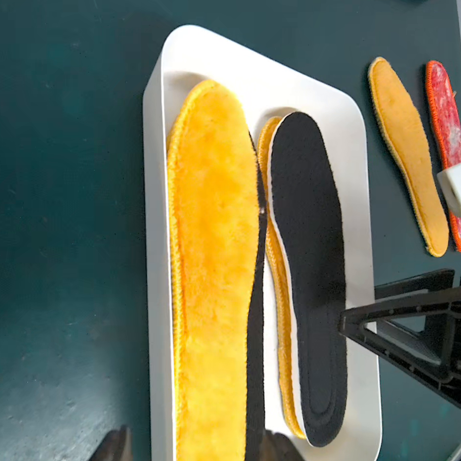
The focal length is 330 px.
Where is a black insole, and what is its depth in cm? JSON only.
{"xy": [306, 206], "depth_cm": 24.5}
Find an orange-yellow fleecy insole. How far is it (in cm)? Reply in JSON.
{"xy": [211, 155], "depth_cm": 19.0}
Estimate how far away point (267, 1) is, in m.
0.261
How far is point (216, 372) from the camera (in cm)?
18.7
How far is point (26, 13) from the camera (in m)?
0.164
